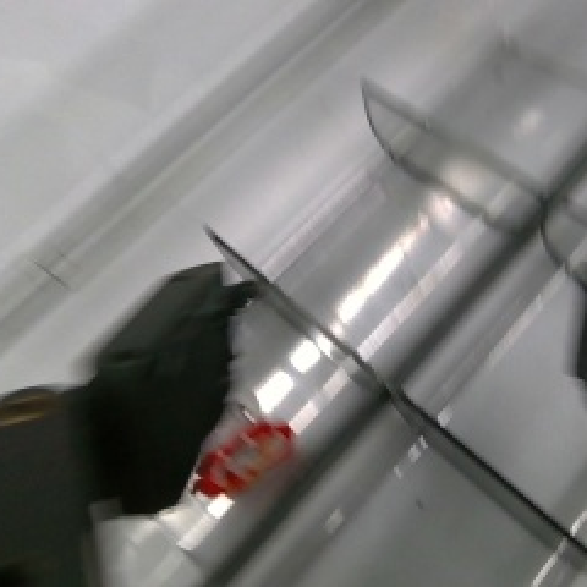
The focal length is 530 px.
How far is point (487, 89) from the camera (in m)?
0.174
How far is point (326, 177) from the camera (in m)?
0.167
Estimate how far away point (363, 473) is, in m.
0.130
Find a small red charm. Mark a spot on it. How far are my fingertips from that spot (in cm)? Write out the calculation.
Where the fingertips would meet: at (414, 303), depth ~ 11.2 cm
Small red charm: at (260, 446), depth ~ 12.3 cm
Forward = object depth - fingertip depth = 12.3 - 11.2 = 1.1 cm
Right of the fingertips ~ -3.5 cm
Down from the fingertips ~ 3.3 cm
Total distance = sqrt(forward**2 + right**2 + down**2) = sqrt(1.1**2 + (-3.5)**2 + 3.3**2) = 4.9 cm
